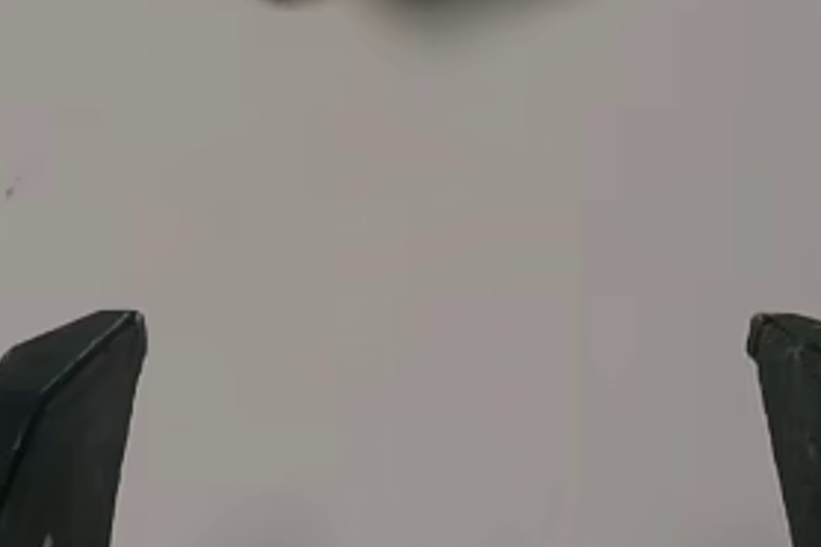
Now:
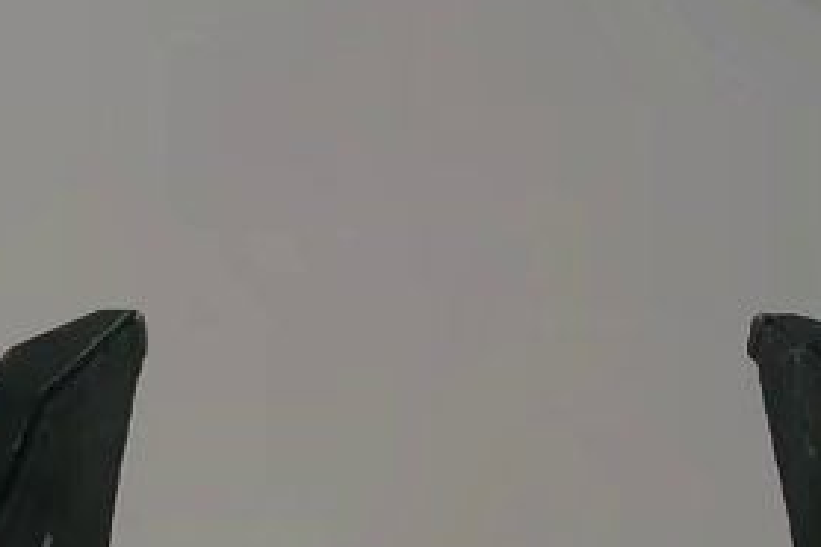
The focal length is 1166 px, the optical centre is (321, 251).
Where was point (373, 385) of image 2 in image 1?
[742, 17]
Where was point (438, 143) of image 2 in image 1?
out of view
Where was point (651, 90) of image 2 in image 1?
out of view
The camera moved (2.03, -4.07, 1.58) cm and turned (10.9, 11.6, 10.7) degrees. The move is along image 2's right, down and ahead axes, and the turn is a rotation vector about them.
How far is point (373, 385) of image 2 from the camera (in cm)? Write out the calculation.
Match in image 1: (742, 17)
Lens distortion: small
With the camera's turn undone = (742, 17) rotated by (-10.9, -11.6, -10.7) degrees = (458, 199)
Parallax in y = 199 - 385 = -186 px
Pixels from centre = 199 - 251 = -52 px
Depth = (focal length * move down - pixels from centre * move ahead) / parallax = (1166 * (-4.07) - (-52) * 1.58) / (-186) = (-4745.62 - (-82.16)) / (-186) = -4663.46 / (-186) = 25.1 cm
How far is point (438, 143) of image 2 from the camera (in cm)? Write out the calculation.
Match in image 1: out of view, so can't triangulate
Estimated depth ~ 31.1 cm
